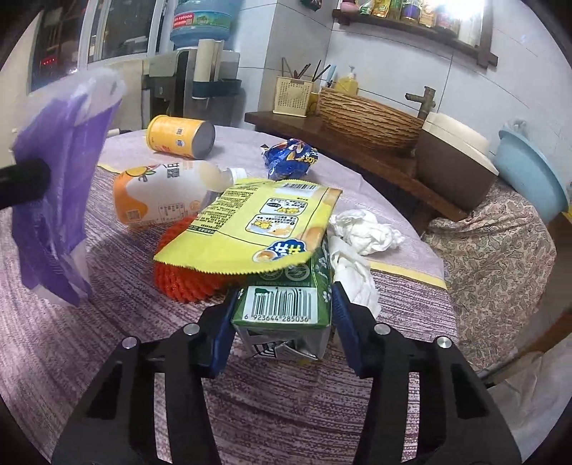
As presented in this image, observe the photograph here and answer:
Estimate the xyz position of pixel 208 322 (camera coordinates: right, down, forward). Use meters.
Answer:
(-0.032, 0.038, 0.081)

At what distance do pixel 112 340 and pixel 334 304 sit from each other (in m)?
0.159

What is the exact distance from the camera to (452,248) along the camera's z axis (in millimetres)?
451

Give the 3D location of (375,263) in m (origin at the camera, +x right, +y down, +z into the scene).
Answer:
(0.095, 0.034, 0.221)

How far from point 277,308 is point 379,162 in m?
0.522

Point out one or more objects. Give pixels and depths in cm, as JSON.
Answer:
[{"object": "yellow packet", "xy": [257, 229], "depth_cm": 12.8}, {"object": "green carton", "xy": [277, 306], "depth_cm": 9.3}]

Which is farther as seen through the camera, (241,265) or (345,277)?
(345,277)

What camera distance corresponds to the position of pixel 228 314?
0.089 meters

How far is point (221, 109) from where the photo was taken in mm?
783

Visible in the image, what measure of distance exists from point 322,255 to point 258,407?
0.106m

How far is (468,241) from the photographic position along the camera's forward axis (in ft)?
1.348

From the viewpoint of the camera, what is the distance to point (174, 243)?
12.2 cm

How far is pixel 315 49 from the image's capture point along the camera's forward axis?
0.755m

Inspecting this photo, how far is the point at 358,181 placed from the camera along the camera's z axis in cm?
36.3

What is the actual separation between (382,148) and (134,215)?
2.045 ft

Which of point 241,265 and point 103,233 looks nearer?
point 241,265

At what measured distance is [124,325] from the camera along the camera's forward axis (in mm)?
122

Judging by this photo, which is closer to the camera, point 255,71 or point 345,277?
point 345,277
